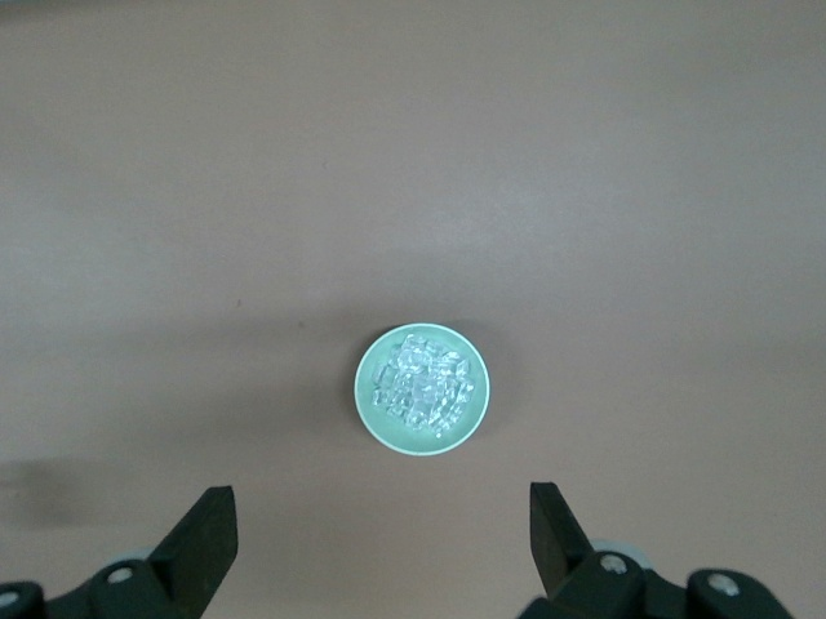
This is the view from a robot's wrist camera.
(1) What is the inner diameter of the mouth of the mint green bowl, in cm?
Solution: 12.6 cm
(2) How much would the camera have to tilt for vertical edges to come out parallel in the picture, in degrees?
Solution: 85 deg
